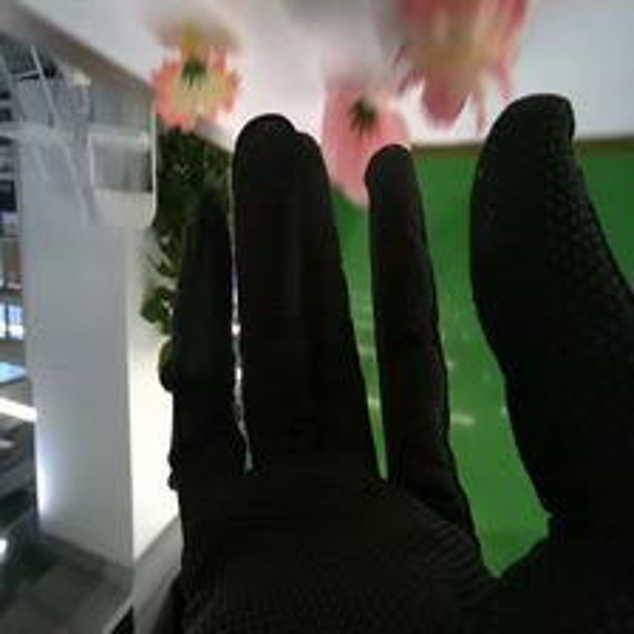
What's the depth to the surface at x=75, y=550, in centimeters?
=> 291.4 cm
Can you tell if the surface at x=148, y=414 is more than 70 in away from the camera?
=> yes
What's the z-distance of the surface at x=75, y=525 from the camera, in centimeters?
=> 290.7 cm
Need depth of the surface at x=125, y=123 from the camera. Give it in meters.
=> 2.382 m
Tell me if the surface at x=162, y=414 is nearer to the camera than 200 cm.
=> no
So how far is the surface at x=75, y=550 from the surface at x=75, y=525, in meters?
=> 0.135 m
